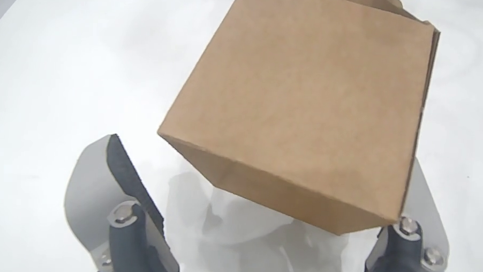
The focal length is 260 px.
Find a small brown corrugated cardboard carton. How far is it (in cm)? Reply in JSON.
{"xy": [297, 112], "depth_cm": 8.6}
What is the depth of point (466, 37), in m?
0.199
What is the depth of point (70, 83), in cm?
19.2
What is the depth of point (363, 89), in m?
0.087
